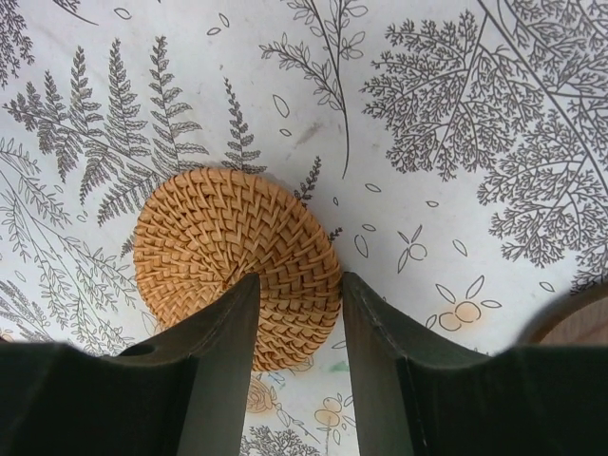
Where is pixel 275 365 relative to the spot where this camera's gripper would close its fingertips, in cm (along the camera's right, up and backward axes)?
(-1.2, -4.2, -2.2)

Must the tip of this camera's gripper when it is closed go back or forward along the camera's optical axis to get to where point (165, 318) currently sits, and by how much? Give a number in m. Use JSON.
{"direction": "forward", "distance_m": 0.033}

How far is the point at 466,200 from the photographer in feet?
0.42

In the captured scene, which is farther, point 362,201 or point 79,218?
point 79,218

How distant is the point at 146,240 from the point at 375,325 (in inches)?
4.54

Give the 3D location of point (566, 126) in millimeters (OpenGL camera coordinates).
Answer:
(79, 32, -111)

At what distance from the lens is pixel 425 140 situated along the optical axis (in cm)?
12.3

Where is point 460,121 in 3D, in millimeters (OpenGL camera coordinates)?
(50, 35, -118)

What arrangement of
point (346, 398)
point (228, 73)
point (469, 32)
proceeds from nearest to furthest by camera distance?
1. point (469, 32)
2. point (228, 73)
3. point (346, 398)

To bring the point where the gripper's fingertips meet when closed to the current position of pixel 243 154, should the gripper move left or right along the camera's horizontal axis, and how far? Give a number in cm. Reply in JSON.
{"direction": "left", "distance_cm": 2.2}

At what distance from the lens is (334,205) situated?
141 mm

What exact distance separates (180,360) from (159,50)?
0.393 ft

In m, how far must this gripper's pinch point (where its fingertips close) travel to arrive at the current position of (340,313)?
0.03

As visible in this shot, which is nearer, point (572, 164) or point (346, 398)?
point (572, 164)

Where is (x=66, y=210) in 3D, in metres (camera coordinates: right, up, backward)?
(-0.116, 0.011, -0.180)

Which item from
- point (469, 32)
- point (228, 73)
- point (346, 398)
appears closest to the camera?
point (469, 32)

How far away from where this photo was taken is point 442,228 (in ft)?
0.44

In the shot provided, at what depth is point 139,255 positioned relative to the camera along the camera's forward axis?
16.9 centimetres

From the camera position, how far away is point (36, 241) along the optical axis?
0.19m

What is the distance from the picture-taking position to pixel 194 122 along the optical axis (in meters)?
0.14

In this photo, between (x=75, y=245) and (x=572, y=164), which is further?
(x=75, y=245)

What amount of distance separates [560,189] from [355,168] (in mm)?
66

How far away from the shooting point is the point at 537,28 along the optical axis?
104mm

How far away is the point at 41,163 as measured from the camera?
0.567 feet

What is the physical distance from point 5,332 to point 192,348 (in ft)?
0.77

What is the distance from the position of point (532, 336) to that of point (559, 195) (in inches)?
2.13
